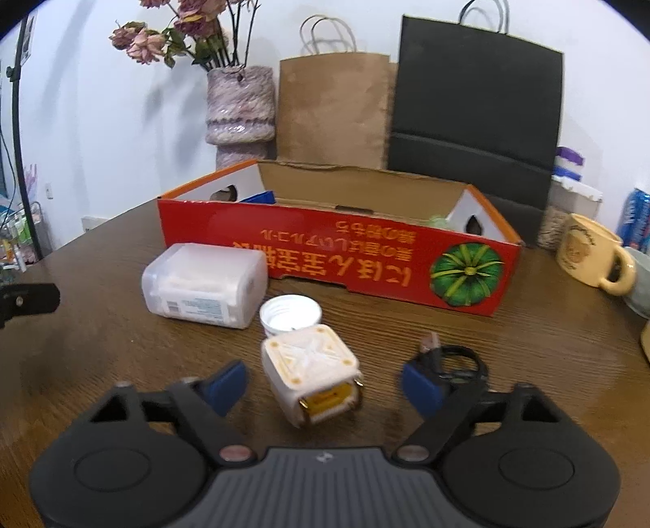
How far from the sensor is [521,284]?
0.289 metres

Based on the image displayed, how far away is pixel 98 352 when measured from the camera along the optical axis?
6.90 inches

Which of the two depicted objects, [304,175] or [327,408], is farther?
[304,175]

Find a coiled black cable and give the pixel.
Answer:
(451, 364)

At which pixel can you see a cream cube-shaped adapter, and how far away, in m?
(313, 372), 0.139 m

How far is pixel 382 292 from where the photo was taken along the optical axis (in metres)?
0.249

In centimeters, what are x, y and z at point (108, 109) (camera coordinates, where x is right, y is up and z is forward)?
(-68.5, 58.2, 62.7)

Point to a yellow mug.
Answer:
(591, 254)

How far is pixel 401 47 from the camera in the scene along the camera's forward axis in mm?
314

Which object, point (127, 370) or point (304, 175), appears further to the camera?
point (304, 175)

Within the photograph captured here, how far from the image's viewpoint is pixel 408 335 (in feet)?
0.702

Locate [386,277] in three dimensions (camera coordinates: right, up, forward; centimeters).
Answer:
(4.9, 1.3, 23.9)

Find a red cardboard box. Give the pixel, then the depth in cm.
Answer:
(337, 252), 23.7 cm

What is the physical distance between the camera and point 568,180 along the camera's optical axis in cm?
31.6

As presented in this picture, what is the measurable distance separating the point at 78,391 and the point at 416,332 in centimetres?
24.7

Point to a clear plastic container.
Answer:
(205, 280)

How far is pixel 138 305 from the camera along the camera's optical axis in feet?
0.741

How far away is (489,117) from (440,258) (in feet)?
0.926

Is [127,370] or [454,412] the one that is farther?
[127,370]

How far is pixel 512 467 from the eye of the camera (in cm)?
4.5

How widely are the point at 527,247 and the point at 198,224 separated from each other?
44.3 centimetres

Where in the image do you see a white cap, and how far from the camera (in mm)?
(289, 315), 201 mm

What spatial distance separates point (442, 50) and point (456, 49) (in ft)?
0.072
